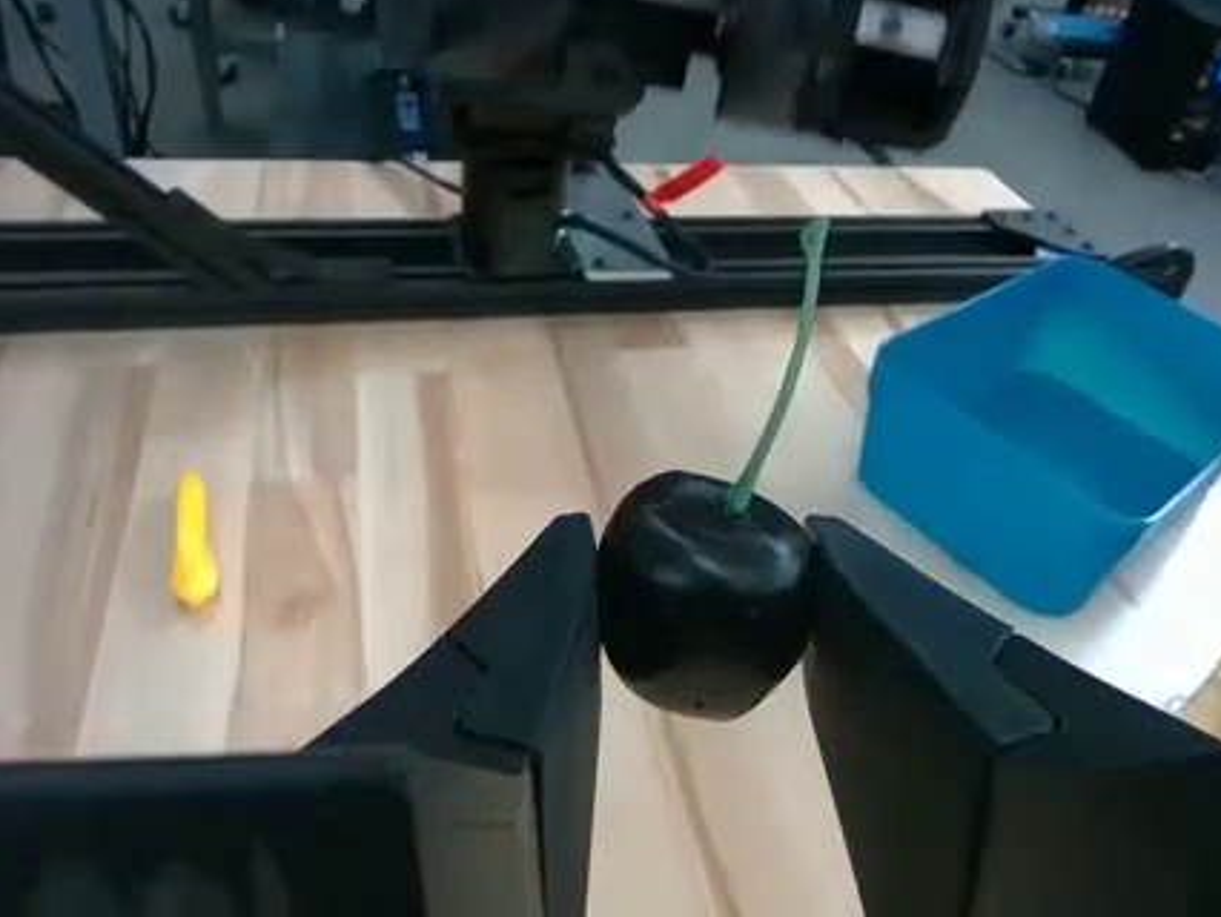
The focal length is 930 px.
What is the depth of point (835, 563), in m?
0.092
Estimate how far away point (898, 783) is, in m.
0.075
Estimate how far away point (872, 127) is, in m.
0.248
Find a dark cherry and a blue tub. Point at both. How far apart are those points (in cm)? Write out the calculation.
Dark cherry: pixel (703, 568), depth ≈ 9.3 cm
Blue tub: pixel (1073, 399), depth ≈ 50.5 cm
Difference in the image plane ≈ 23.5 cm
Depth difference = 50.5 − 9.3 = 41.2 cm
Distance = √(difference in the image plane² + depth difference²) = √(23.5² + 41.2²) = 47.4 cm
